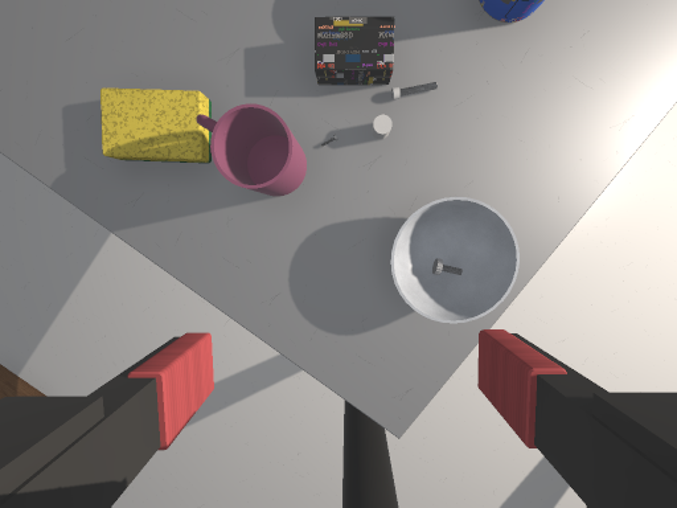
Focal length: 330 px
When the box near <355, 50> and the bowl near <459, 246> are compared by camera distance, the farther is the bowl.
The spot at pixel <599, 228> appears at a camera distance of 50.9 inches.
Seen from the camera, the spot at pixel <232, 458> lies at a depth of 56.6 inches.
